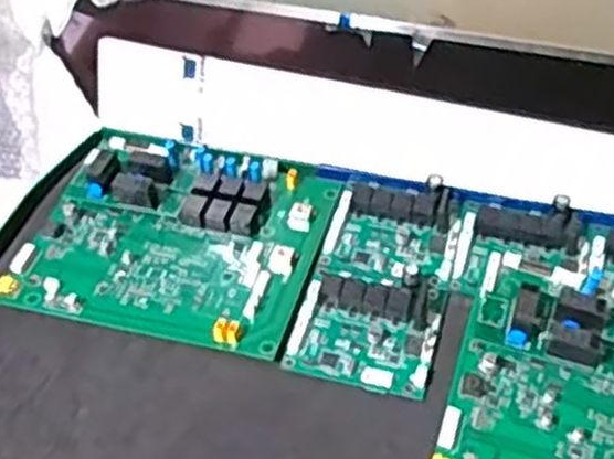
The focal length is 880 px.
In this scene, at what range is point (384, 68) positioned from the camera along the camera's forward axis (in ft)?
3.227

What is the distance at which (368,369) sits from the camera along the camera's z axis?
573 millimetres

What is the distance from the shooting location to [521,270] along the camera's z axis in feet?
1.853

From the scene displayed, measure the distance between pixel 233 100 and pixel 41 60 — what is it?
23.7cm

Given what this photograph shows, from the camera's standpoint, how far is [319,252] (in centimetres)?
63.8

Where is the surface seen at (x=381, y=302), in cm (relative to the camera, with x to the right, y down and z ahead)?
(5.1, 5.0, 59.8)

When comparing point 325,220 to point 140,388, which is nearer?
point 140,388

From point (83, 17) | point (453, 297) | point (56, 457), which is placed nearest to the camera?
point (56, 457)

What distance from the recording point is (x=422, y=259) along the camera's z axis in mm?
631

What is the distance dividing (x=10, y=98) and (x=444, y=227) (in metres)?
0.670

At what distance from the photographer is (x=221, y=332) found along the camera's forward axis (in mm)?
591

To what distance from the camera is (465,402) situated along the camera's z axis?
1.673ft

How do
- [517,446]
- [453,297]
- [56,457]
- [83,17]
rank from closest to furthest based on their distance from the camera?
[517,446]
[56,457]
[453,297]
[83,17]

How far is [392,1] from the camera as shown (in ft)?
3.161

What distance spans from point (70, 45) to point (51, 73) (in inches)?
1.65

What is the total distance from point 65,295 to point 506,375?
30.4 centimetres

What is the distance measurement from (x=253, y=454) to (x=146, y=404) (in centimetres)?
7.9

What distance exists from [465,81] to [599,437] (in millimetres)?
550

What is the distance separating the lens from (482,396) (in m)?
0.513

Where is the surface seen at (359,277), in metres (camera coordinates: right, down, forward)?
(0.037, 0.034, 0.616)

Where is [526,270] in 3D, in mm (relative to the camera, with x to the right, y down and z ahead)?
(143, 27, 568)

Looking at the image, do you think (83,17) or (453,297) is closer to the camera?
(453,297)

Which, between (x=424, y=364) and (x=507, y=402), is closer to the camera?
(x=507, y=402)
